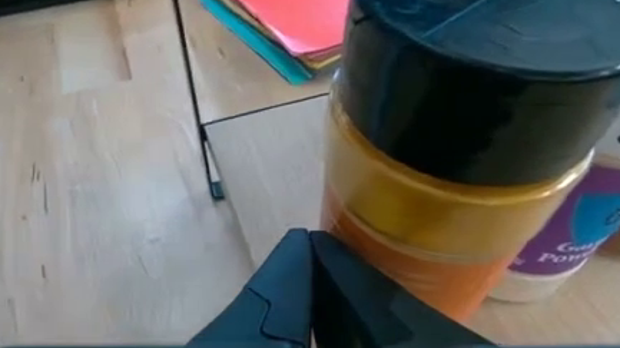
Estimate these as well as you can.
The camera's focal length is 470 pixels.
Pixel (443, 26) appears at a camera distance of 6 cm.
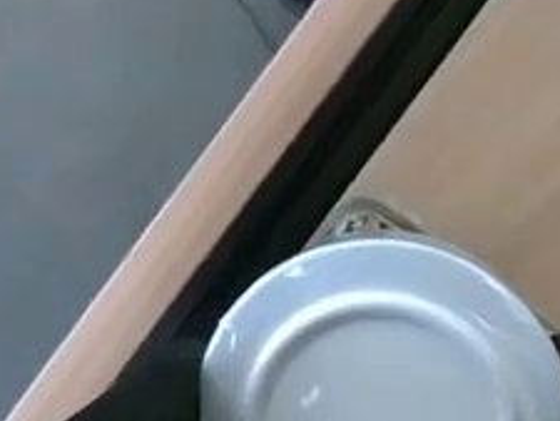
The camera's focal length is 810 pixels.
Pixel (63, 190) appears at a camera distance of 110 cm.
